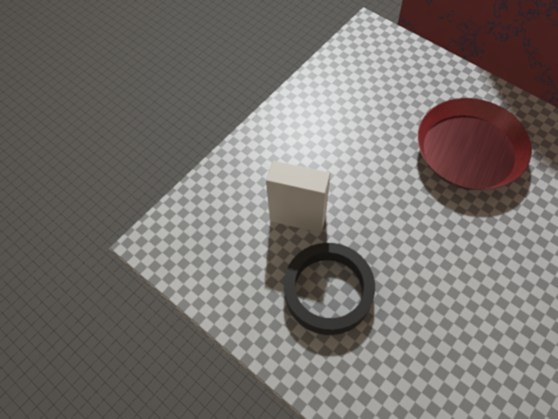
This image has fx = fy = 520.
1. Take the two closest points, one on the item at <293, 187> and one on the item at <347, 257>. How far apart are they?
approximately 0.023 metres
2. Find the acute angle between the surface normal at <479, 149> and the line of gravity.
approximately 0°
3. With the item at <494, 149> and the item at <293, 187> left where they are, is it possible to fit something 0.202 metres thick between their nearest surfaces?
no
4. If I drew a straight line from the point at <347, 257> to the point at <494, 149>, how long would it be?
approximately 0.253 metres
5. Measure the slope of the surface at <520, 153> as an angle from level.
approximately 61°
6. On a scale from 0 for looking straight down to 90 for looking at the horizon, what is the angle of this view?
approximately 28°
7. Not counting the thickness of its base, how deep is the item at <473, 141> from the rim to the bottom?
approximately 0.021 metres
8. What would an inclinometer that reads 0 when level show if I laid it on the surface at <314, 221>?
approximately 90°
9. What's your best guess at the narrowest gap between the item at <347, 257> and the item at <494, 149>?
approximately 0.144 metres
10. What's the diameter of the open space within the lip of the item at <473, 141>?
approximately 0.137 metres
